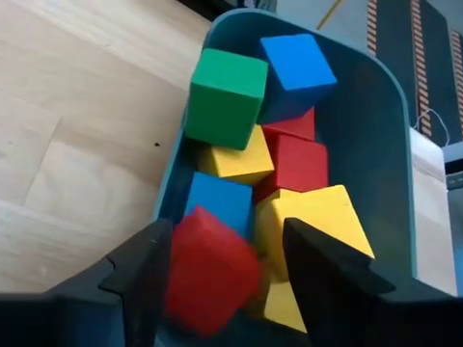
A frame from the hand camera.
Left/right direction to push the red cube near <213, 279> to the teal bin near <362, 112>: right.
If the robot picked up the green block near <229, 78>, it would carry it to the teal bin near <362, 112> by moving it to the right in the frame.
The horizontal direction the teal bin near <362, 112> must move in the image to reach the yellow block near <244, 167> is left.
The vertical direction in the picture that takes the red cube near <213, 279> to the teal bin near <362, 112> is up.
